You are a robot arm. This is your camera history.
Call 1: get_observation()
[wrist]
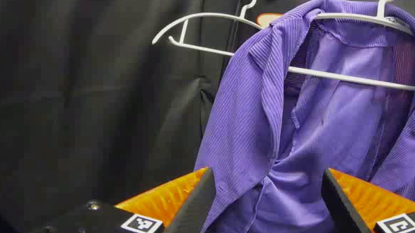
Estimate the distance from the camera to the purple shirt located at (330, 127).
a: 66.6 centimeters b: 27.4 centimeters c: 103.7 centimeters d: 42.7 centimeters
b
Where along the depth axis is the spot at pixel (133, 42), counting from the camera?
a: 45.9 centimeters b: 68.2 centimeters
b
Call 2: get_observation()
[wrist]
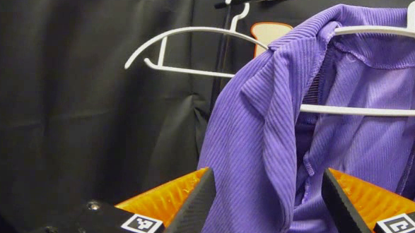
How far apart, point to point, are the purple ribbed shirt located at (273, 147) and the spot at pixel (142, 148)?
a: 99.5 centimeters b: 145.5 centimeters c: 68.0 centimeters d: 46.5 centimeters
c
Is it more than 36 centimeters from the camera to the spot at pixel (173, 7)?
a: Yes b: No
a
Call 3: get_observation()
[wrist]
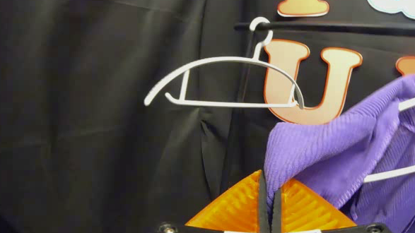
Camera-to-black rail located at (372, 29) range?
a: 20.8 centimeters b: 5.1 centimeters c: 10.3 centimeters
a
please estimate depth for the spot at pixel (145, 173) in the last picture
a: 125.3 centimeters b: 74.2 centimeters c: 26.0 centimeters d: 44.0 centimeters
b
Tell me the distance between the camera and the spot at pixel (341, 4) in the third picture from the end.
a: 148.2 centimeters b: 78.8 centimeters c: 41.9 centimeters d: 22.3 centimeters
d
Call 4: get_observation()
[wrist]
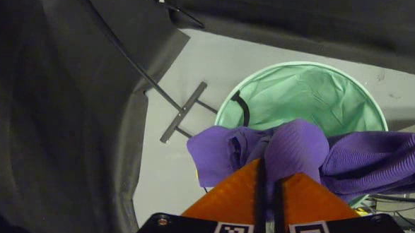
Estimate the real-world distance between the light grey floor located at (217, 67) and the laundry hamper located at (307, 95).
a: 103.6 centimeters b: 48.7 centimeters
b
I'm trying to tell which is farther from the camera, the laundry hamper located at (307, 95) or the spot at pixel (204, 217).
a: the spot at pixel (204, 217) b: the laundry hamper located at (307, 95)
b
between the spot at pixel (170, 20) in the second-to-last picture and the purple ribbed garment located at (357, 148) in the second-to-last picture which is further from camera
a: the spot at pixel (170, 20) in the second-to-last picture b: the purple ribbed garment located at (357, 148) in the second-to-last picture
a
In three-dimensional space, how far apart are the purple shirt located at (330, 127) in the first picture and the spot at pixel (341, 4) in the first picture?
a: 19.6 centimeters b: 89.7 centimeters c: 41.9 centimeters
a
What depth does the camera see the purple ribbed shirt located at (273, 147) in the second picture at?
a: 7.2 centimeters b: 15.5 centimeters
b
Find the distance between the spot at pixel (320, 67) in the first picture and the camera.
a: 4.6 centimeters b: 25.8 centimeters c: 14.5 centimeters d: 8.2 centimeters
b
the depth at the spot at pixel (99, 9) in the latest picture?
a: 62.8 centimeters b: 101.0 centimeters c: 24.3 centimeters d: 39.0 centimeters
a
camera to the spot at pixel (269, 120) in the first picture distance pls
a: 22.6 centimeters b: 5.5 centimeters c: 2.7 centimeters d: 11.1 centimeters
a
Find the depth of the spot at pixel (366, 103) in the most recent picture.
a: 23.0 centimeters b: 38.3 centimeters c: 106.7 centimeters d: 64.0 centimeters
b
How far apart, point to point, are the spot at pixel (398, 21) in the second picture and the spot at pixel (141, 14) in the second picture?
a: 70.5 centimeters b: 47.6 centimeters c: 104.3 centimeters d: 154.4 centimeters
a
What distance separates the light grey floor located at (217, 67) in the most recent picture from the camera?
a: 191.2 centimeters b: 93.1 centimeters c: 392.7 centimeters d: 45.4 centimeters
b
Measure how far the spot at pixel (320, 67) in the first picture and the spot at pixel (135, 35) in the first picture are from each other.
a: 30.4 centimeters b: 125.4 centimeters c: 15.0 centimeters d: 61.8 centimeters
d
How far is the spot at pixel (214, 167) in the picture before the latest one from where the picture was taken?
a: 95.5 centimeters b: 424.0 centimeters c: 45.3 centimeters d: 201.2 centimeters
a
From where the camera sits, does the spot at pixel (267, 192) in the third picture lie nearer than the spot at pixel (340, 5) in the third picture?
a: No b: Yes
b
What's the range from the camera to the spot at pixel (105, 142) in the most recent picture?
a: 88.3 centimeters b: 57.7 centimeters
a
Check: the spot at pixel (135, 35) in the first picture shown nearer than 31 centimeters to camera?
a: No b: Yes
a
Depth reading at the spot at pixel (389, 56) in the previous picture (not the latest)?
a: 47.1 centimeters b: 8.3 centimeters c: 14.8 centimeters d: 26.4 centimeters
a
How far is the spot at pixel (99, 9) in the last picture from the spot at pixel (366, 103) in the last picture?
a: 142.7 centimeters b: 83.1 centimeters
b
